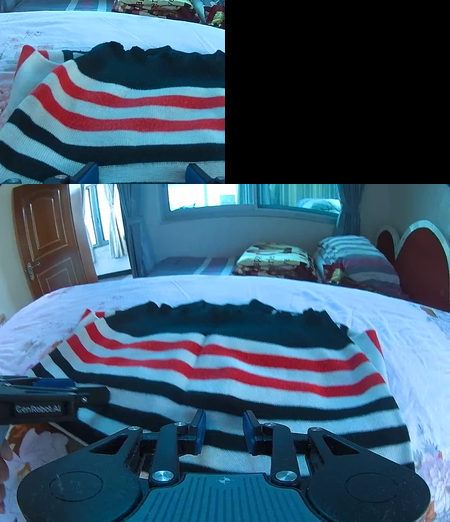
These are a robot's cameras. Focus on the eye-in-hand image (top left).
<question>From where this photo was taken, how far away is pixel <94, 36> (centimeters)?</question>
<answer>It's about 38.8 centimeters away.</answer>
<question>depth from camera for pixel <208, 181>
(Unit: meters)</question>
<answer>It's roughly 0.103 meters from the lens.</answer>
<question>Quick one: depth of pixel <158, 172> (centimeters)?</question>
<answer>Its depth is about 15.8 centimeters.</answer>
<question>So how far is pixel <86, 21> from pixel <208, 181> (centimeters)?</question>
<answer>Around 40.9 centimeters, point to point.</answer>
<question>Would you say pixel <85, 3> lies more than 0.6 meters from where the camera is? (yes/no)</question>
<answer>yes</answer>
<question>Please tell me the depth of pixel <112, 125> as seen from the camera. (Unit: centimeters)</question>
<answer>Approximately 20.1 centimeters.</answer>
